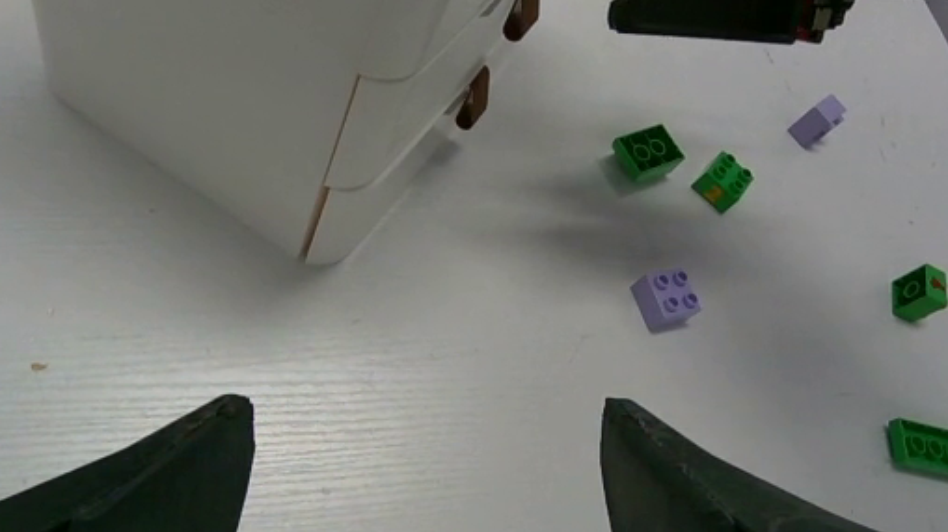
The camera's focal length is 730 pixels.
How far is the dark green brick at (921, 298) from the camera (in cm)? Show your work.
Actual size ≈ 3.6 cm
Opposite edges: (910, 273), (928, 314)
Apparent size = √((928 - 910)² + (314 - 273)²) = 45 px
Depth = focal length · actual size / apparent size = 730 · 3.6 / 45 = 58.4 cm
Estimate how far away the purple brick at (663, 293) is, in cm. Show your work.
Actual size ≈ 3.5 cm
Opposite edges: (654, 271), (676, 323)
Apparent size = √((676 - 654)² + (323 - 271)²) = 56 px
Depth = focal length · actual size / apparent size = 730 · 3.5 / 56 = 45.6 cm
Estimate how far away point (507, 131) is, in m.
0.504
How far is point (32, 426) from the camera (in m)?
0.333
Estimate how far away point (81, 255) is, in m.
0.372
